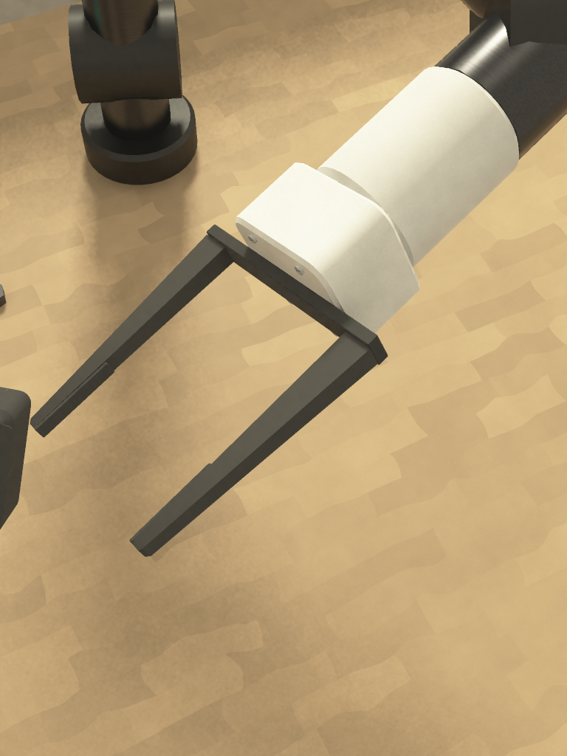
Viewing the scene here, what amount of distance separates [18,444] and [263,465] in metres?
0.352

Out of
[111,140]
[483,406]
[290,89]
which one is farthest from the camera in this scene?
[290,89]

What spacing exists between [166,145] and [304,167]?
1.422ft

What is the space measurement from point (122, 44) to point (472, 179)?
1.409 feet

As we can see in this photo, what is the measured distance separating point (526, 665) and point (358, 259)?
352 millimetres

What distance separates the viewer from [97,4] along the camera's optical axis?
75.6cm

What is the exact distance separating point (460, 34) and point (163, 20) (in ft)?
1.116

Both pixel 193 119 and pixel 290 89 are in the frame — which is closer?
pixel 193 119

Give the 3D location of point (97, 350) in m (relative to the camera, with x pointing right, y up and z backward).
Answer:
(-0.086, 0.013, -0.470)

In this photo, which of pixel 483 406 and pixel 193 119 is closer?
pixel 483 406

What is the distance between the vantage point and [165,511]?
15.81 inches

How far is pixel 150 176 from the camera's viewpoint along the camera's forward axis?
34.08 inches

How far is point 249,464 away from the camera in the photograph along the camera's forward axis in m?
0.404

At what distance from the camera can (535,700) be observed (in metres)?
0.638

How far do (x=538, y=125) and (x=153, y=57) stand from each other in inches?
16.33

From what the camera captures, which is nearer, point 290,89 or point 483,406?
point 483,406

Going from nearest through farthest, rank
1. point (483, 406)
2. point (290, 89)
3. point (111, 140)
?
1. point (483, 406)
2. point (111, 140)
3. point (290, 89)

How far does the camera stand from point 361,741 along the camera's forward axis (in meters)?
0.624

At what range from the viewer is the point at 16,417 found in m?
0.377

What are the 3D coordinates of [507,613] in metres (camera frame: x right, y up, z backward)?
(0.148, -0.155, -0.669)

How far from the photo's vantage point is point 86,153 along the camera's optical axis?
883 mm

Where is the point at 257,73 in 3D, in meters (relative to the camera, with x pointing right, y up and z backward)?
(-0.025, 0.286, -0.956)

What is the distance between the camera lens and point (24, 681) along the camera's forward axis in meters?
0.644
